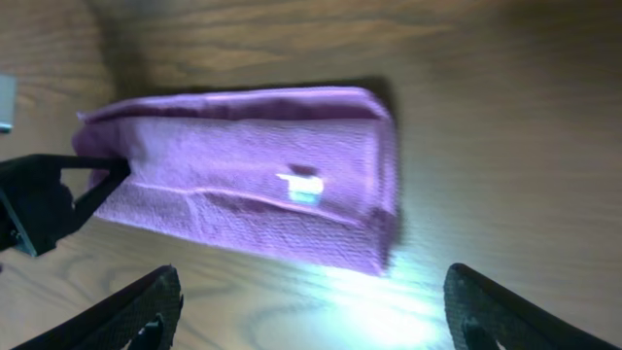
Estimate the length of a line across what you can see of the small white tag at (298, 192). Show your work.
True size ≈ 1.9 cm
Opposite edges: (298, 202), (300, 176)
Size in the image = √((300 − 298)² + (202 − 176)²) = 26 px
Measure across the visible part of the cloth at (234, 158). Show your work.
True size ≈ 12.2 cm
Opposite edges: (234, 92), (234, 249)
Size in the image = 249 − 92 = 157 px
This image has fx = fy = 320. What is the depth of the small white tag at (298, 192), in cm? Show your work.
Depth = focal length × true size / size in the image = 320 × 1.9 / 26 = 23.4 cm
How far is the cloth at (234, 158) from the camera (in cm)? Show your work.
Depth = focal length × true size / size in the image = 320 × 12.2 / 157 = 24.9 cm
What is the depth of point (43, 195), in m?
0.230
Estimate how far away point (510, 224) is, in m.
0.171
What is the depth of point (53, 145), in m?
0.362
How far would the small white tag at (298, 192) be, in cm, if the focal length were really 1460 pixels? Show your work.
Depth = focal length × true size / size in the image = 1460 × 1.9 / 26 = 106.7 cm
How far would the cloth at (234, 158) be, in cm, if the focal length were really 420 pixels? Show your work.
Depth = focal length × true size / size in the image = 420 × 12.2 / 157 = 32.6 cm
